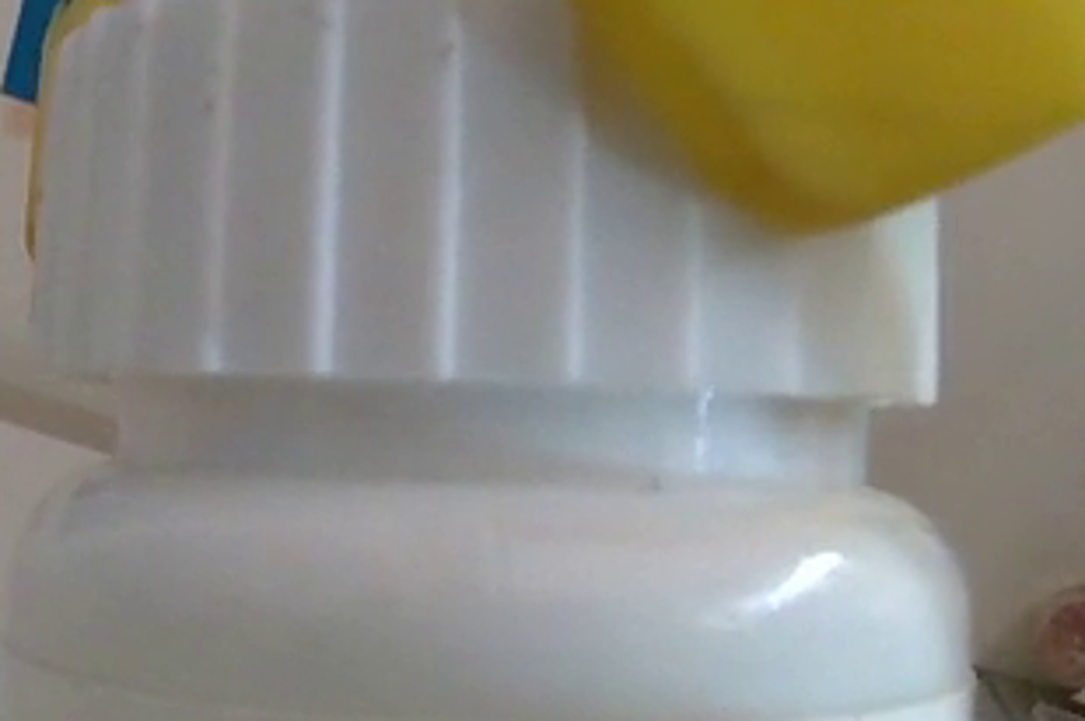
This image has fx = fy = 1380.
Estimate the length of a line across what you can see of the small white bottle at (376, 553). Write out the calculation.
True size ≈ 4.2 cm
Edges: (22, 553), (946, 553)
Size in pixels = 946 - 22 = 924 px
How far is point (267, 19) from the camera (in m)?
0.056
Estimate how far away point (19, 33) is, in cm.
62.1
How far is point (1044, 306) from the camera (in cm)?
64.4
